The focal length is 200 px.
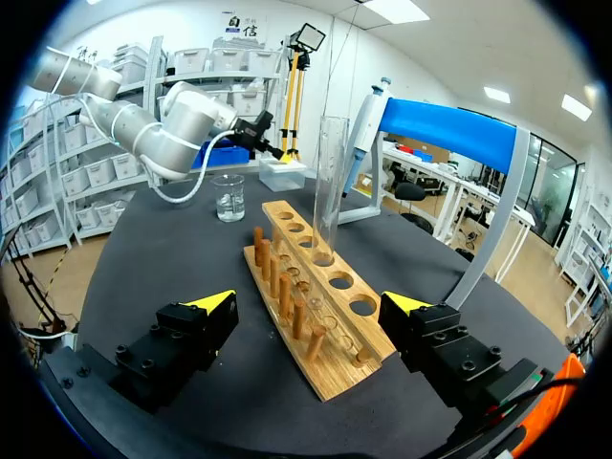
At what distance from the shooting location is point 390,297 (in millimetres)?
92

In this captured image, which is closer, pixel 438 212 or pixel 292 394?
pixel 292 394

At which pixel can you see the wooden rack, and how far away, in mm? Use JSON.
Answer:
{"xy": [338, 368], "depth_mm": 153}

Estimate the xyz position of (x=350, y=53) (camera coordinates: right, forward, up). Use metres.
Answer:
(0.569, 2.057, 2.408)

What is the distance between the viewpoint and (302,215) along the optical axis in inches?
17.24

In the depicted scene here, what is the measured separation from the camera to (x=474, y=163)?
3.99m

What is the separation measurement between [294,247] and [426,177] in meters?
3.47

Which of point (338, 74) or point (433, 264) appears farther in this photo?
point (338, 74)

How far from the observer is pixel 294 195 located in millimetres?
532

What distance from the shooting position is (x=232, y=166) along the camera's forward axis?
162.3 cm

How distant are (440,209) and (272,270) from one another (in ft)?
10.85

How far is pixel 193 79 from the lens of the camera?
3.808ft

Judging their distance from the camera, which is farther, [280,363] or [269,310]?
[269,310]

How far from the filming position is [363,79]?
238.0 cm

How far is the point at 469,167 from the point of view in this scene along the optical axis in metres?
4.16

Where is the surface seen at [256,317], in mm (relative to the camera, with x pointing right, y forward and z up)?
(-62, 211, -110)

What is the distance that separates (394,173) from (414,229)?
9.828 ft

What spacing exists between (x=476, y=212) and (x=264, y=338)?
332.4 cm

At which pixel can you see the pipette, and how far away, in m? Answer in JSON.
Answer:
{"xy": [367, 133], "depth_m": 0.295}

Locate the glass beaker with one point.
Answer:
(229, 198)

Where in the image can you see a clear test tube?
(329, 186)
